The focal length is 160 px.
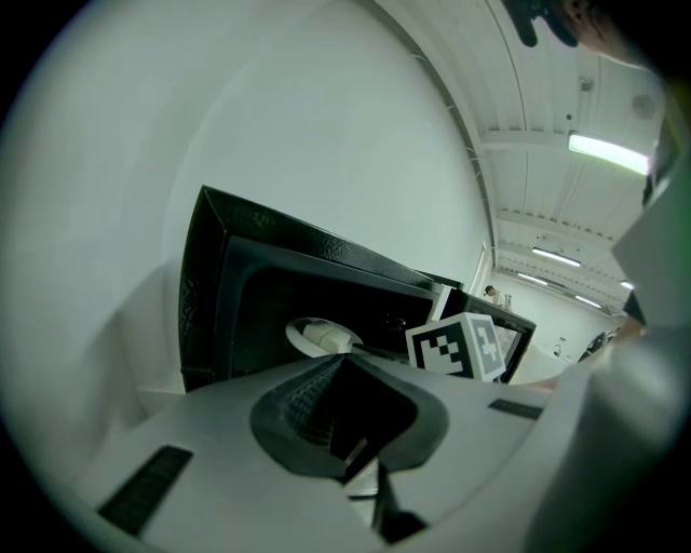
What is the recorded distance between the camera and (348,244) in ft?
0.417

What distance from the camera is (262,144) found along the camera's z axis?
0.400 metres

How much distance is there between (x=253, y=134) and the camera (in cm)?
37.1

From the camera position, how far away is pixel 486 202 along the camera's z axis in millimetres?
2040

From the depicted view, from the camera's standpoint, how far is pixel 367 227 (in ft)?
2.501

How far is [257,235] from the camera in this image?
0.085 m

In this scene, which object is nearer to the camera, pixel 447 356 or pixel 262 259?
pixel 262 259

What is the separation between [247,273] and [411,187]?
1063 millimetres

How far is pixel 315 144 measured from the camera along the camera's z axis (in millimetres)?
500

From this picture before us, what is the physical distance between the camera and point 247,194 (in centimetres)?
42.8

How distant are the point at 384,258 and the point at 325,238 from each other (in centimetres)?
7.2

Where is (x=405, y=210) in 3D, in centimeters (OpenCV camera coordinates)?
(35.4, -39.1, 90.0)

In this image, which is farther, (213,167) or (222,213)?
(213,167)

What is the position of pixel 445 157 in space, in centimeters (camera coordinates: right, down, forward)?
(82.8, -98.8, 105.5)

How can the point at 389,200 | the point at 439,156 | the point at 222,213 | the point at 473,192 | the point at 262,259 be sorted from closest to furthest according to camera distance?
the point at 222,213 → the point at 262,259 → the point at 389,200 → the point at 439,156 → the point at 473,192

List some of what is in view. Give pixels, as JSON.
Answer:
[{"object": "plate", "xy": [301, 344]}]

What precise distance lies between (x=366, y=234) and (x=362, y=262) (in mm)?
661

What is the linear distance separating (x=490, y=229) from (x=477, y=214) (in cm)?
135.8
